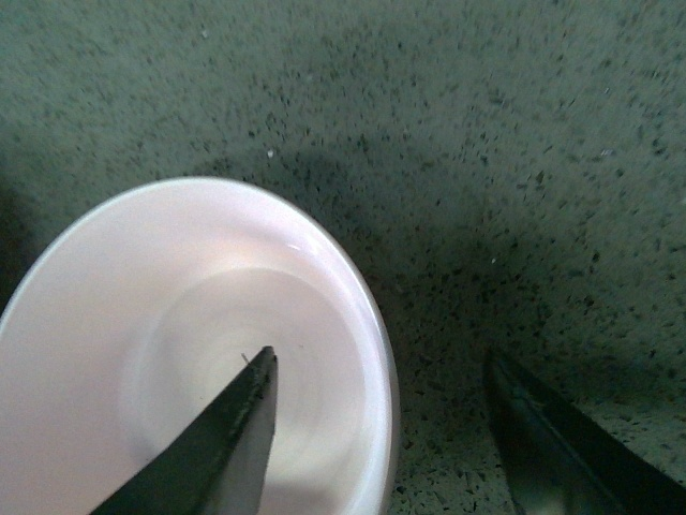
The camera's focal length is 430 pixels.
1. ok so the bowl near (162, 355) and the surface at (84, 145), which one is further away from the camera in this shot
the surface at (84, 145)
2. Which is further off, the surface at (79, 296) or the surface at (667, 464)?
the surface at (79, 296)
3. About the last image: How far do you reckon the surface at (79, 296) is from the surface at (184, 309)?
1.3 inches
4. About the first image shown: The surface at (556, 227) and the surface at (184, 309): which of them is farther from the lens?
the surface at (184, 309)
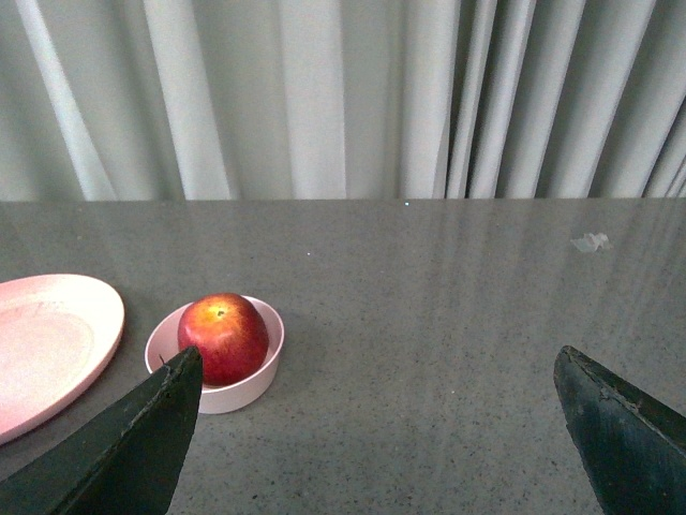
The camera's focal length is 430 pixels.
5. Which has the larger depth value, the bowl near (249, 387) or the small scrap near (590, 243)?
the small scrap
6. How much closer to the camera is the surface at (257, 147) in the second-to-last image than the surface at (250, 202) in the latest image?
22.0 inches
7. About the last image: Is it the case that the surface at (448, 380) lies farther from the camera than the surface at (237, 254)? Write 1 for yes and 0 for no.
0
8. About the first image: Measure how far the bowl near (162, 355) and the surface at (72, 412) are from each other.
1.2 inches
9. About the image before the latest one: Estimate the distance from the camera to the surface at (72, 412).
5.3 inches
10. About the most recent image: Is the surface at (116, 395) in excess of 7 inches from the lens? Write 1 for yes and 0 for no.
1
